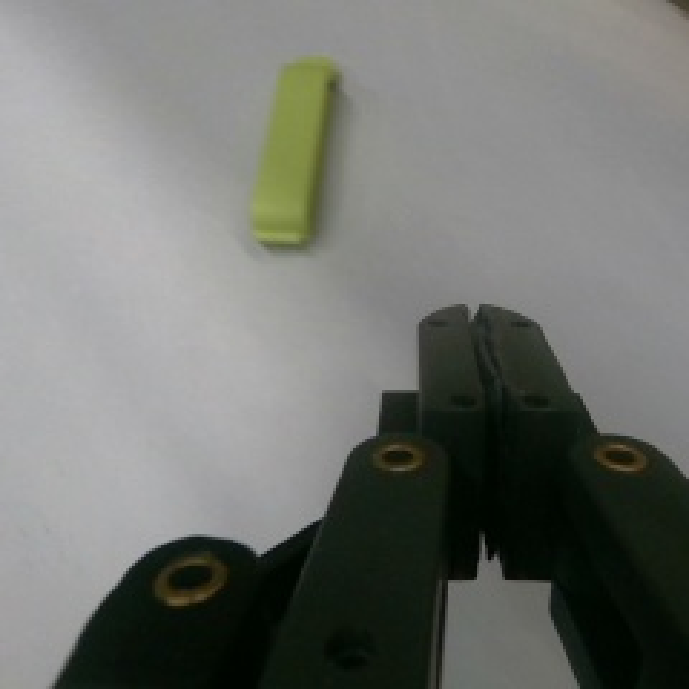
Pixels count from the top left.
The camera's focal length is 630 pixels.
lens-to-small lime-green strip at (291, 165) distance:
15 cm.
